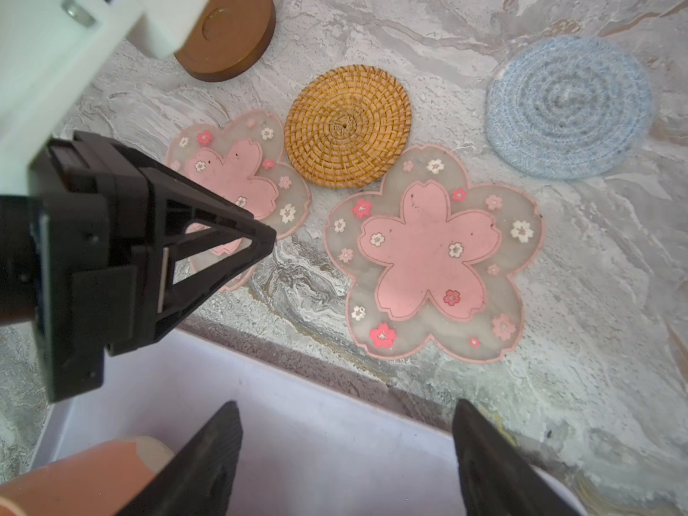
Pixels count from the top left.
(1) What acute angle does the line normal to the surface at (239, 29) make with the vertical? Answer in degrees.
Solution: 3
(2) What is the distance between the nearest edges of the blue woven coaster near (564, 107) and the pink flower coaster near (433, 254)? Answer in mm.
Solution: 13
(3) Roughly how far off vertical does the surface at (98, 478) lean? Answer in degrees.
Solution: 2
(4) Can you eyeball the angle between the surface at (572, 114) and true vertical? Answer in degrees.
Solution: 89
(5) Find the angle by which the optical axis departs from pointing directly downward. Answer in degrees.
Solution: 16
